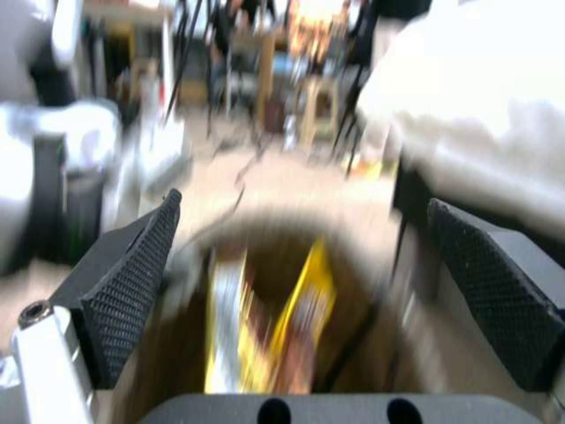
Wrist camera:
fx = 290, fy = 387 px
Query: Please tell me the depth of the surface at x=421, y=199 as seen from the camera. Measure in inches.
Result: It's about 26.0 in away.
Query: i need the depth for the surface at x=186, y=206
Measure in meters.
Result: About 1.171 m from the camera.
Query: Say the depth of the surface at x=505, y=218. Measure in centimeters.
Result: The camera is 46.6 cm from the surface at x=505, y=218.
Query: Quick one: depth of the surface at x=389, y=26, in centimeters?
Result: Looks like 157.4 cm.
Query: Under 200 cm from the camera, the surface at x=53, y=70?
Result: yep
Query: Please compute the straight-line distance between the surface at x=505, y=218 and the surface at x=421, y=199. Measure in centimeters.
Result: Approximately 20.2 cm.
